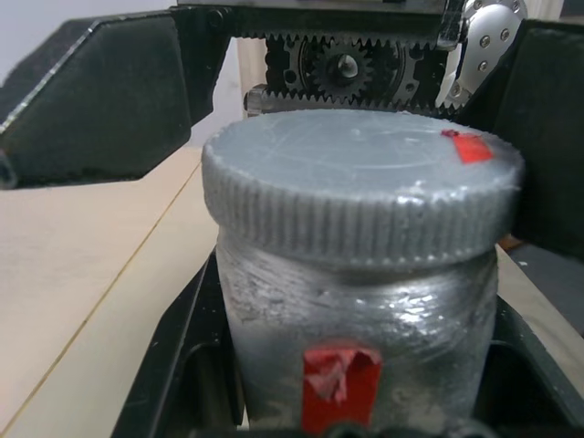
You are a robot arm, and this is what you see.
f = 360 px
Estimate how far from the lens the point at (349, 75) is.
~96 millimetres

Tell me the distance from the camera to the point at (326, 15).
~85 millimetres

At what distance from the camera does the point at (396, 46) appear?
~90 millimetres

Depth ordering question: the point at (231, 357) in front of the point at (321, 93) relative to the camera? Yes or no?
Yes

